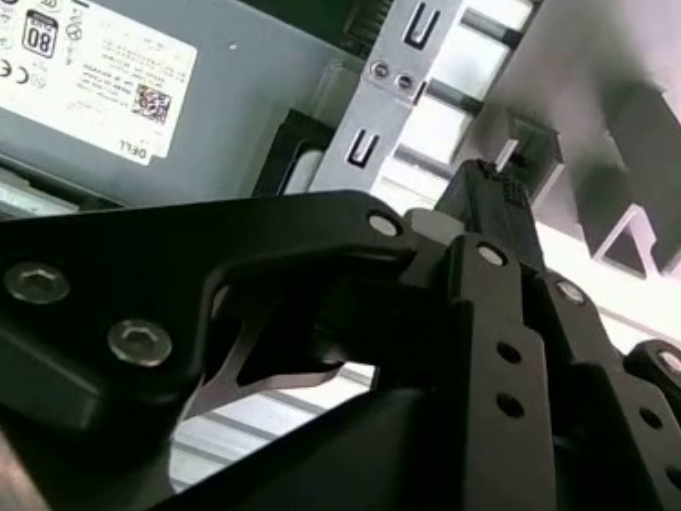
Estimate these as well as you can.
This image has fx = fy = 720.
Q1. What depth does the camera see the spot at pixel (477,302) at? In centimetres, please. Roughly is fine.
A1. 10 centimetres

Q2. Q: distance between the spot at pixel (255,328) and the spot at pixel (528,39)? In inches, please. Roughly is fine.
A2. 11 inches

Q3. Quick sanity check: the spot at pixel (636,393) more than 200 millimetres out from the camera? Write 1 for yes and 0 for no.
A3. 0

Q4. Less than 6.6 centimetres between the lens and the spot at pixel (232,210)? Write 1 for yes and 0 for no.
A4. 0

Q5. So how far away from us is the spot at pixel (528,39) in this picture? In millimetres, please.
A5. 340 millimetres

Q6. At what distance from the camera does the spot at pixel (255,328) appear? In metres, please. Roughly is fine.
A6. 0.11 metres

